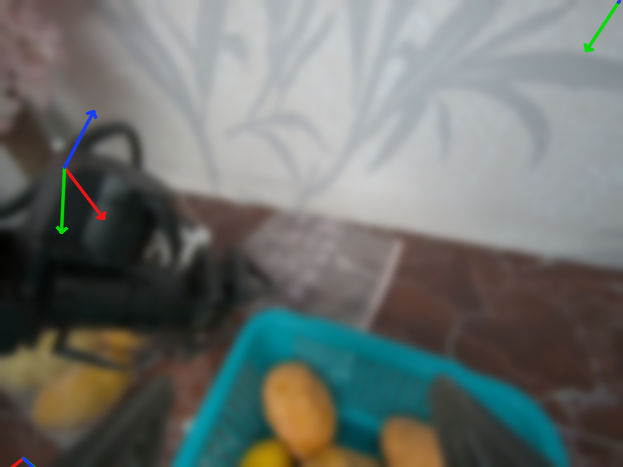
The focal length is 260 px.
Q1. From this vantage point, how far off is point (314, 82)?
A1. ~41.3 centimetres.

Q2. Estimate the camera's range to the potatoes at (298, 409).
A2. ~24.3 centimetres.

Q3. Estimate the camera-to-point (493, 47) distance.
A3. ~33.6 centimetres.

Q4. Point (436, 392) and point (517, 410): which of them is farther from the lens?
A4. Point (517, 410).

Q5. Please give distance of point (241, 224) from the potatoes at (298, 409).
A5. ~34.9 centimetres.

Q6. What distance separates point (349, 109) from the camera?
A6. ~42.5 centimetres.

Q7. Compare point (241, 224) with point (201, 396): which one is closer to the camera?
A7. Point (201, 396).

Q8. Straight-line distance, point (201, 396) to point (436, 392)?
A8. ~31.0 centimetres.

